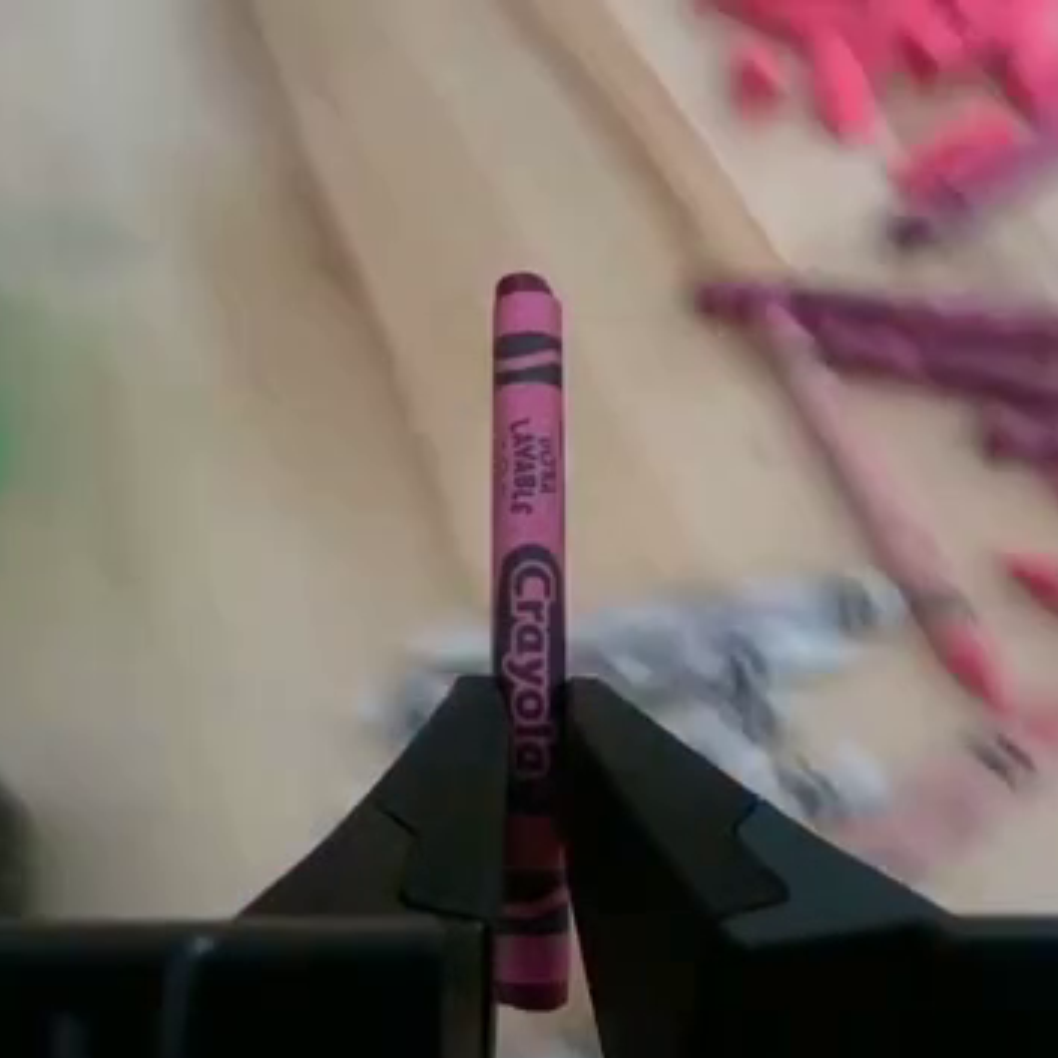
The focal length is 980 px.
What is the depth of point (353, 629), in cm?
19.7
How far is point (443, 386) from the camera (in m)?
0.221
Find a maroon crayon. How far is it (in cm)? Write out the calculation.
Location: (524, 629)
Opposite edges: (527, 274), (532, 1011)
Size in pixels = √((532 − 527)² + (1011 − 274)²) = 737 px
Actual size ≈ 7.9 cm
Distance from the camera = focal length × actual size / size in pixels = 980 × 7.9 / 737 = 10.5 cm
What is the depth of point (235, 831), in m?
0.182
